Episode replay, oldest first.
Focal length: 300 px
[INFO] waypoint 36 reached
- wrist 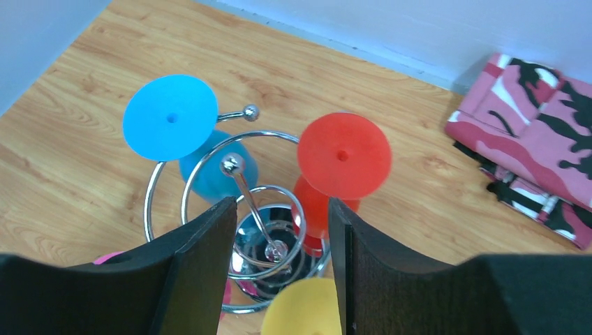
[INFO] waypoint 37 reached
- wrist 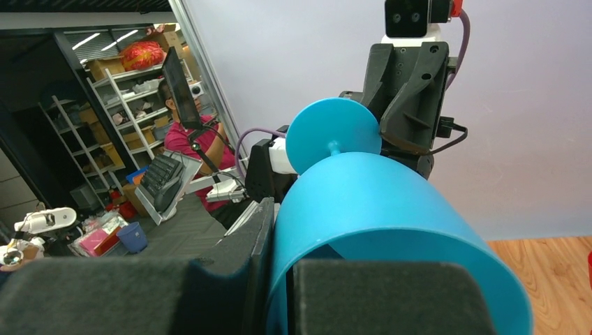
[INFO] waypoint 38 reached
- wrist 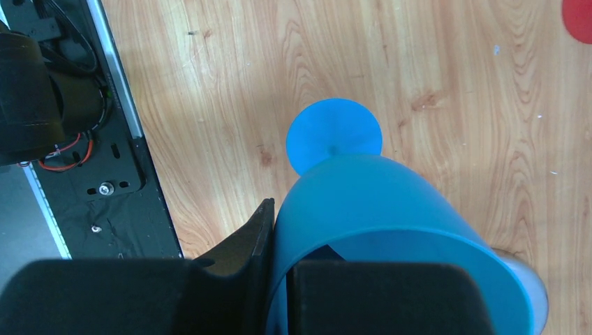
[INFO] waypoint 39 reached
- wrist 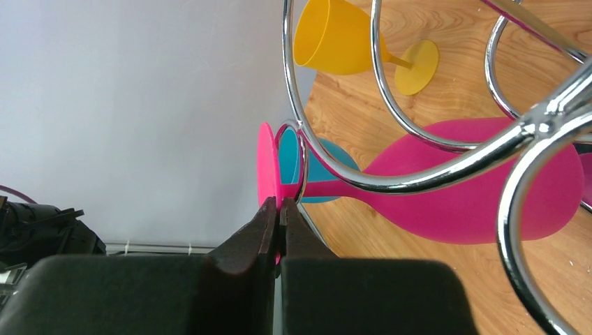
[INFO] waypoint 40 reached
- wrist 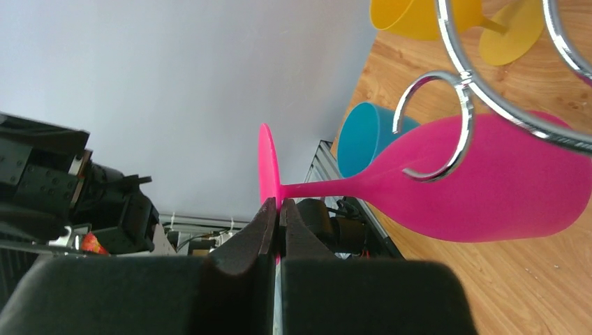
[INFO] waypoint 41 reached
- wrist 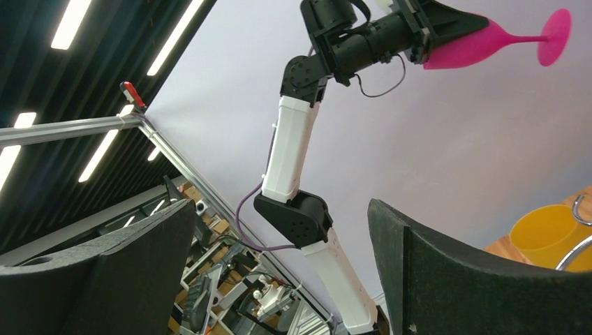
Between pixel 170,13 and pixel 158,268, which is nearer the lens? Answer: pixel 158,268
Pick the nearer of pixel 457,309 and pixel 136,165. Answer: Pixel 457,309 is the nearer one.
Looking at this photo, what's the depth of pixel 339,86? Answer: Depth: 0.777 metres.
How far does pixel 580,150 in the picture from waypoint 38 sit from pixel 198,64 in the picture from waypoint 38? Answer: Straight line: 0.397 metres.
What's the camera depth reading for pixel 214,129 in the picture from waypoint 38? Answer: I'd say 0.301 metres.
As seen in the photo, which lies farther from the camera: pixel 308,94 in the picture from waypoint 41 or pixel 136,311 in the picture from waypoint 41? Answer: Pixel 308,94 in the picture from waypoint 41 is the farther one.
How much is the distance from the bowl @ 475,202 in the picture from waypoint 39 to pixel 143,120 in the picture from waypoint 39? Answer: Approximately 0.678 metres.
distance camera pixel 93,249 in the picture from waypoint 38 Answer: Pixel 93,249 in the picture from waypoint 38 sits about 0.325 metres away.
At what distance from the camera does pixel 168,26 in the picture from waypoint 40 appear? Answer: 0.578 metres or so.
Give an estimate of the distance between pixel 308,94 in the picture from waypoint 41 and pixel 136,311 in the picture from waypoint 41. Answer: My estimate is 0.405 metres.
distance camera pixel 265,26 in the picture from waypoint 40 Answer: I'd say 0.617 metres.
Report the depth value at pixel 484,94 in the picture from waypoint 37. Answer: 0.661 metres.
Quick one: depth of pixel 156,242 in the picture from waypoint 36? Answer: Around 0.091 metres.
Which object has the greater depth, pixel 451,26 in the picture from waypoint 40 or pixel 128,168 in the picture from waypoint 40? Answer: The farther one is pixel 128,168 in the picture from waypoint 40.
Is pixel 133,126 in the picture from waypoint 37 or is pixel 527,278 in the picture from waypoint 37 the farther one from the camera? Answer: It would be pixel 133,126 in the picture from waypoint 37.
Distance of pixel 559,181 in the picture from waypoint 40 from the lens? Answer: 0.153 metres from the camera.
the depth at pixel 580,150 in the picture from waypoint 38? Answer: Looks like 0.307 metres.
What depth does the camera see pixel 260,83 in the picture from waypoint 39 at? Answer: Around 0.711 metres.
